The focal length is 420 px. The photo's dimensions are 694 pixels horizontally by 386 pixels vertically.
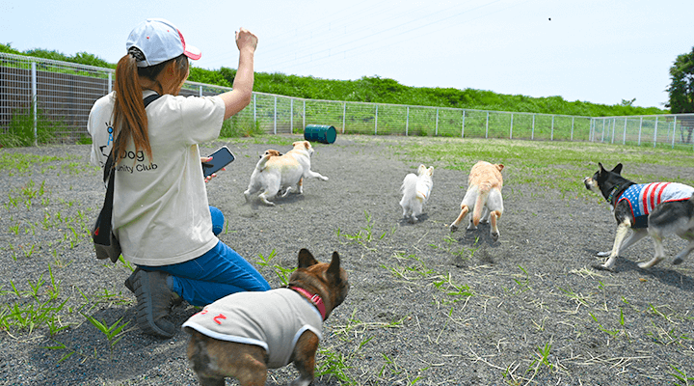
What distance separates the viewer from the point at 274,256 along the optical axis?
373 centimetres

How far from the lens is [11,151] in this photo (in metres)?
9.21

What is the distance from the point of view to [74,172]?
24.1 feet

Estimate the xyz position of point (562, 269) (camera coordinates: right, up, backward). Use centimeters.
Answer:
(190, -68, -374)

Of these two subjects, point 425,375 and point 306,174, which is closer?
point 425,375

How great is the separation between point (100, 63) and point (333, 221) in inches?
834

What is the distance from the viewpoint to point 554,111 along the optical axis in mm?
40406

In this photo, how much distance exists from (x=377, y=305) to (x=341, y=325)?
0.38 m

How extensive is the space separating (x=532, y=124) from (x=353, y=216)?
30506 mm

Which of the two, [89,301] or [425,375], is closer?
[425,375]

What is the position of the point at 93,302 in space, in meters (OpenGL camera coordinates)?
(-1.63, -0.70, -2.72)

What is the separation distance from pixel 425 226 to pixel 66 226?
12.5ft

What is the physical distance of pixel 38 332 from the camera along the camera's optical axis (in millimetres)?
2330

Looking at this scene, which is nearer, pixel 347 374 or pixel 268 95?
pixel 347 374

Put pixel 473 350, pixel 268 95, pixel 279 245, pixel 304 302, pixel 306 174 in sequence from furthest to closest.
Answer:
pixel 268 95 > pixel 306 174 > pixel 279 245 > pixel 473 350 > pixel 304 302

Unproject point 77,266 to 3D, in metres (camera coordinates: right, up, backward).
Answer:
(-2.06, -0.57, -3.25)

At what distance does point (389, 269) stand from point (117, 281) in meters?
2.07

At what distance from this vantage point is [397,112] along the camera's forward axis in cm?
2728

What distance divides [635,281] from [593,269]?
1.06 ft

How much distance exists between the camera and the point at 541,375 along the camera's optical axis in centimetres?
217

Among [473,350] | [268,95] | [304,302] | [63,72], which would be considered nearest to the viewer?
[304,302]

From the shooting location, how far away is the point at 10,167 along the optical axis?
7270 millimetres

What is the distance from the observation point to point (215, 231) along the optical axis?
285 centimetres
